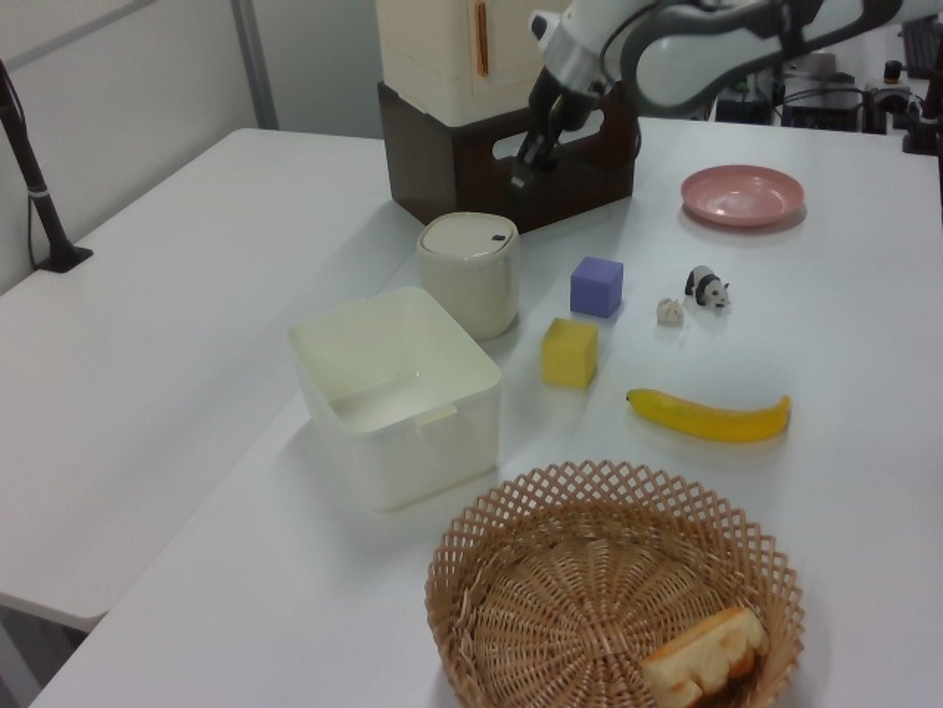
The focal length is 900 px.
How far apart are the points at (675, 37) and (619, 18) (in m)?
0.11
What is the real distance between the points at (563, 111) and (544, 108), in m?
0.02
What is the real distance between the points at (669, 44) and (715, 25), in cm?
4.4
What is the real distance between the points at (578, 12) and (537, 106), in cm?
11.8
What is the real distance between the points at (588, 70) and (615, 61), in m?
0.03
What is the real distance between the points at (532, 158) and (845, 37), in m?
0.36
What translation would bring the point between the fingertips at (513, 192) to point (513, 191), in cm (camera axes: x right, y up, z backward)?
-0.1, -0.1, 1.7
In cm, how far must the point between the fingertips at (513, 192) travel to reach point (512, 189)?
1.8
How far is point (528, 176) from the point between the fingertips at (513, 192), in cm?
6.9
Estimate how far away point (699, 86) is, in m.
0.87
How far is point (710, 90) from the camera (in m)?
0.88
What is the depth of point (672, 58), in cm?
85.9
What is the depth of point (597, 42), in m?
0.96
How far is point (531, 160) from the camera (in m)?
1.05
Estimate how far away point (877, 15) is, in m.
0.81
